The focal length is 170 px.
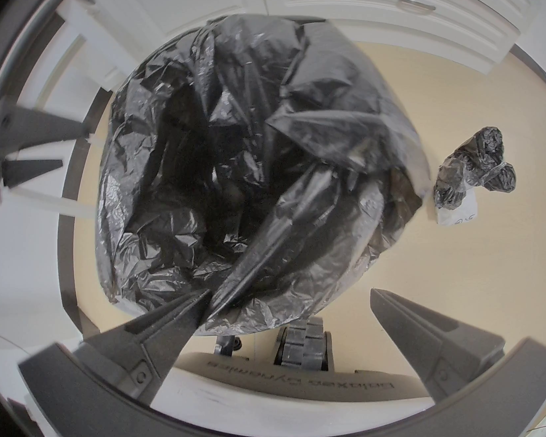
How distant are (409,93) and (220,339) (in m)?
0.648

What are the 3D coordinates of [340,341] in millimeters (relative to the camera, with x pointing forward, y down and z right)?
(278, 241, 126)

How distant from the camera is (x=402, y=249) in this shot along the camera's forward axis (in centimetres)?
26.6

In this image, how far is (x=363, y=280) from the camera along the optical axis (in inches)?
11.05

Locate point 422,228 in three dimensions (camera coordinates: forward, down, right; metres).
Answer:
(0.259, 0.024, 0.288)

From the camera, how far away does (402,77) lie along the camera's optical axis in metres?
0.285

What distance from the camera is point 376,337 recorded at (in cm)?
26.0

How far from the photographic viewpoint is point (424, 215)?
0.260 metres

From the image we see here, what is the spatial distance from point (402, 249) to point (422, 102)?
0.364 meters

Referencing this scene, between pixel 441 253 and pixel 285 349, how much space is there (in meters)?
0.334

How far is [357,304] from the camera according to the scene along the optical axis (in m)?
0.278

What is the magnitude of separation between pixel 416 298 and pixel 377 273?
0.103 meters

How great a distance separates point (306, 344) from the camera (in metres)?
0.190

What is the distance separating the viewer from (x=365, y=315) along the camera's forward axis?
27.2 cm

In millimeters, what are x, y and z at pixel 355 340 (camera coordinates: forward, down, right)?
(271, 240, 154)

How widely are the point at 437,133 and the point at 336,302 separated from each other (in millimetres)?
437

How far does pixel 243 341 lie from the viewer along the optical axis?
0.317 m

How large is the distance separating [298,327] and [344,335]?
13.7 cm
